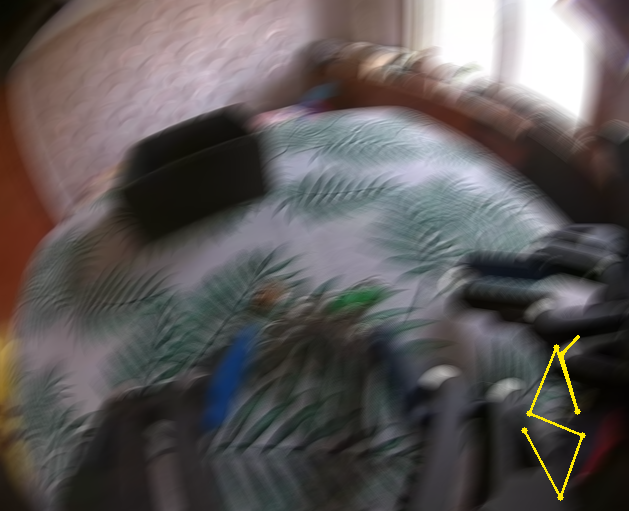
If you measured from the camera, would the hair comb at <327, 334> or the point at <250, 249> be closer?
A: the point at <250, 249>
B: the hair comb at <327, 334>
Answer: B: the hair comb at <327, 334>
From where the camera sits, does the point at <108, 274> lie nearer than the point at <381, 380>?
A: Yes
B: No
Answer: B: No
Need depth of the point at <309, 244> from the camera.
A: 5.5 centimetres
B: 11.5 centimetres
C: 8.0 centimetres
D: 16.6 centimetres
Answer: D: 16.6 centimetres
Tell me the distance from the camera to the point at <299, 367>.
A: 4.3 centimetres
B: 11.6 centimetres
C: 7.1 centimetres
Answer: B: 11.6 centimetres
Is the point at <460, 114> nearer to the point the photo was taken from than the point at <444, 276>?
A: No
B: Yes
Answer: A: No
